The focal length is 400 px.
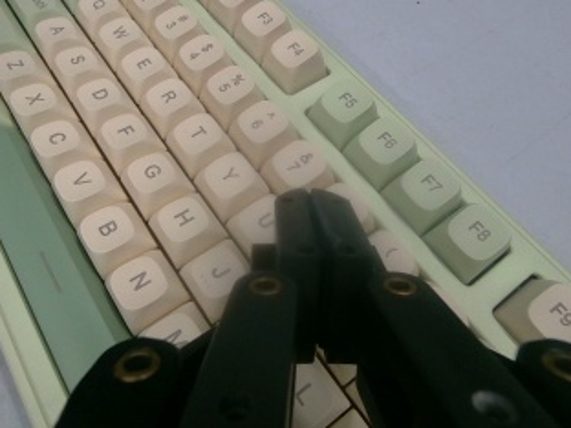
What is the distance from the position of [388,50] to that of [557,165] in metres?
0.094

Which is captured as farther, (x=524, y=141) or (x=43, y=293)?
(x=524, y=141)

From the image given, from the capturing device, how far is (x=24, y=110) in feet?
0.412

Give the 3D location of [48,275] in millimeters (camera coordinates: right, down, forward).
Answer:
(-63, 16, 104)

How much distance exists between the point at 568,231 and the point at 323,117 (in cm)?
11.2

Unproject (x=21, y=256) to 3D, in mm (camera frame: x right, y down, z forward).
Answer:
(-73, 12, 107)

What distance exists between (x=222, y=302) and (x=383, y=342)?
5.0 centimetres

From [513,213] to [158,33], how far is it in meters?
0.155

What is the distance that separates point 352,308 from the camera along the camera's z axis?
0.076m

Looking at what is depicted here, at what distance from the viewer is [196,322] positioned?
0.334 ft

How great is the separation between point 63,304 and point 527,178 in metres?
0.180

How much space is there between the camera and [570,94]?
0.198m

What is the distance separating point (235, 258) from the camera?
0.359ft

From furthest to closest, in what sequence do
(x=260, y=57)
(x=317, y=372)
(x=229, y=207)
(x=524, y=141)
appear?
(x=524, y=141) > (x=260, y=57) > (x=229, y=207) > (x=317, y=372)

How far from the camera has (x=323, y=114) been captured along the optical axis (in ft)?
0.428

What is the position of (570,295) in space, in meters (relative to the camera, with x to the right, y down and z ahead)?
(0.073, 0.021, 0.104)

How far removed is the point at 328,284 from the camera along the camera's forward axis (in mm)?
77

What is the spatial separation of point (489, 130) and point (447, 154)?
0.089 ft

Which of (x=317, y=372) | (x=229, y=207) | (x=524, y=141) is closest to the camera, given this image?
(x=317, y=372)

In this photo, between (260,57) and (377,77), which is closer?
(260,57)

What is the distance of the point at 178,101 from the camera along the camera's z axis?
0.430ft

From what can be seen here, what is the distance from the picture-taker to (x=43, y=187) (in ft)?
0.390

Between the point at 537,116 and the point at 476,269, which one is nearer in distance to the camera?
the point at 476,269
